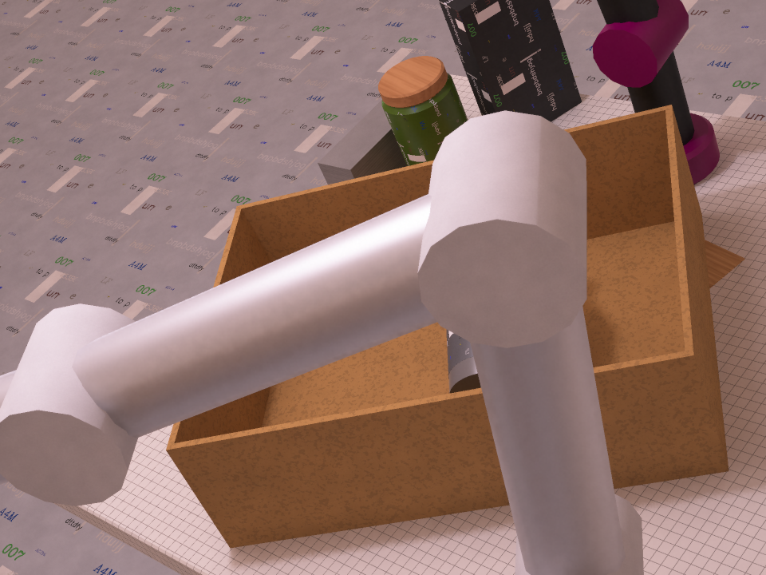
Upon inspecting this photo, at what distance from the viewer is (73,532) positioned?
2.251 meters

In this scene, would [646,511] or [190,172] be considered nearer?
[646,511]

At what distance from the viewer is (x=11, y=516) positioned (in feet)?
7.657

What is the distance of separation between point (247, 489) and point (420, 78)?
1.515ft

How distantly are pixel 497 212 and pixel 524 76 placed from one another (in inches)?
30.74

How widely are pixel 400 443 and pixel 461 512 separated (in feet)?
0.284

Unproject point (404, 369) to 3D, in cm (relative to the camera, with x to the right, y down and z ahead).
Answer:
(1.8, 7.1, 123.2)

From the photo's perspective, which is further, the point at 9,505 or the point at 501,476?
the point at 9,505

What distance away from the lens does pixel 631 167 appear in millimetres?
1220

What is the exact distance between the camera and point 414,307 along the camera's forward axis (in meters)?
0.700

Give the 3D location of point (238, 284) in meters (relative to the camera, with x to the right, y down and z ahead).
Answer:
(-0.076, -0.001, 0.751)

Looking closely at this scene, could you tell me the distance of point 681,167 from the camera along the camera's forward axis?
1146mm

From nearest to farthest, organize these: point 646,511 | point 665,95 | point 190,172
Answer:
point 646,511
point 665,95
point 190,172

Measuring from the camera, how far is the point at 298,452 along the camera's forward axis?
106.3cm

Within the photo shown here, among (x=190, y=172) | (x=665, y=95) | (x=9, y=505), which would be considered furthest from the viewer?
(x=190, y=172)

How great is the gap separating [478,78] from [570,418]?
70.1 centimetres

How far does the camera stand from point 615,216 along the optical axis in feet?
4.123

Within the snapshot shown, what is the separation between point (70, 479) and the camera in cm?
80.8

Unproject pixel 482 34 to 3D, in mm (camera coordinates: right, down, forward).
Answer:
(95, -241, 1357)

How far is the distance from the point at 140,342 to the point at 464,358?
0.335m

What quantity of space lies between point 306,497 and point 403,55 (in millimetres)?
2035

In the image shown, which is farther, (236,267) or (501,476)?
(236,267)

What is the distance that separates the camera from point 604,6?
1.199 metres
